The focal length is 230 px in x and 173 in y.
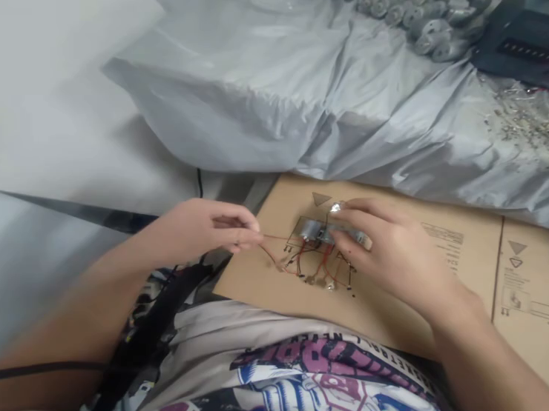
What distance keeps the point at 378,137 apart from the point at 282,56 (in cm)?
15.5

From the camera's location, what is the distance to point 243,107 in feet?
0.840

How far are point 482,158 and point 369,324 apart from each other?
0.282 metres

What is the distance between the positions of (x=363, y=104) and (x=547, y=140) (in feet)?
0.652

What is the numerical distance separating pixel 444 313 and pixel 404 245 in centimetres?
7.5

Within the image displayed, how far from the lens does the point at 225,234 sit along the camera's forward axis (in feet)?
0.817

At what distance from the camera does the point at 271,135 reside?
0.886ft

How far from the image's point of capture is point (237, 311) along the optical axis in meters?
0.297

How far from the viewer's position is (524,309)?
0.276 meters

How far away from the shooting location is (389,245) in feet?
0.626

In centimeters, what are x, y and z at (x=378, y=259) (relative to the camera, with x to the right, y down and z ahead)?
(9.4, 6.4, 19.8)

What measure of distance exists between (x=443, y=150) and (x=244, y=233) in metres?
0.238

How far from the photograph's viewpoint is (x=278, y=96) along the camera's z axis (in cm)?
24.3

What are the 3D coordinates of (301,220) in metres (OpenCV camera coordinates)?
(0.040, 0.030, 0.336)

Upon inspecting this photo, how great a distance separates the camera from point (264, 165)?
0.998 feet

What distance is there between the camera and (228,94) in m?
0.252

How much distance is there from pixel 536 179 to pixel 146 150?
1.915 feet

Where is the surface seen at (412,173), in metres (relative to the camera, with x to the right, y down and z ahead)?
(0.177, -0.053, 0.288)
